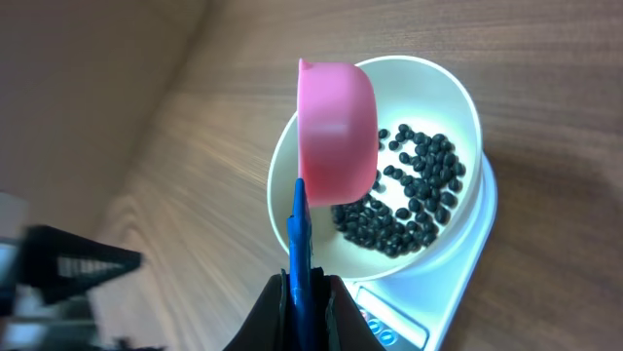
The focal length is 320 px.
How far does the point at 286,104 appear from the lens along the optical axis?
466 mm

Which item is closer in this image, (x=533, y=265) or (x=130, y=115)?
(x=533, y=265)

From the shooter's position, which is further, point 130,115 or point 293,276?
point 130,115

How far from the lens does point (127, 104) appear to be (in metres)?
0.790

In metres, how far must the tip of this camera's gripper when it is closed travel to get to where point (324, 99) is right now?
0.073

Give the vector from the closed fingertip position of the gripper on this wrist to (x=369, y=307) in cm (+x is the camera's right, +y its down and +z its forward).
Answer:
(5.2, 7.7, 17.0)

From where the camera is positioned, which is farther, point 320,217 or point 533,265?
point 320,217

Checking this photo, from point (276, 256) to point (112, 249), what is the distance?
179mm

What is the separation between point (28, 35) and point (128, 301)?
0.584m

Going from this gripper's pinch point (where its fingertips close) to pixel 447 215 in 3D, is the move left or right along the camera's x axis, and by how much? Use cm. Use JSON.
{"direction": "right", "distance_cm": 10.2}

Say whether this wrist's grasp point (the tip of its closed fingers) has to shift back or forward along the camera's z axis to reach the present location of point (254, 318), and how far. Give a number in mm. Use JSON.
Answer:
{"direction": "back", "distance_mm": 28}

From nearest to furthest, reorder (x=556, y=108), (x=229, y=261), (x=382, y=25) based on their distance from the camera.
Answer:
(x=556, y=108)
(x=382, y=25)
(x=229, y=261)

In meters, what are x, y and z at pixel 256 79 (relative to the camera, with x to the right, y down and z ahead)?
(-0.089, -0.165, 0.545)

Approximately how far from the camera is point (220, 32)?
71.7 centimetres

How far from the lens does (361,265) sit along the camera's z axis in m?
0.240

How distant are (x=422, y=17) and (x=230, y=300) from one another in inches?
16.39

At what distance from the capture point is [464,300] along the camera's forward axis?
24.0 cm

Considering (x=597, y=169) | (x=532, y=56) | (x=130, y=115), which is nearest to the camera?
(x=597, y=169)

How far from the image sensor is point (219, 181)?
20.25 inches

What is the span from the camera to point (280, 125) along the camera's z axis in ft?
1.507

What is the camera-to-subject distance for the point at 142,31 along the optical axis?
0.769 m

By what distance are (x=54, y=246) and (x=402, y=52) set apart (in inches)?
14.73

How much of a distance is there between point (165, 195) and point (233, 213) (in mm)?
235

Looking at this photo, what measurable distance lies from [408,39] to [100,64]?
0.719 meters

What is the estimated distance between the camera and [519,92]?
264 mm

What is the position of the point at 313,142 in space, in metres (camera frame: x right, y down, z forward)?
(0.002, -0.013, 0.127)

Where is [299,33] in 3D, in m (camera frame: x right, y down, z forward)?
(-0.014, -0.227, 0.506)
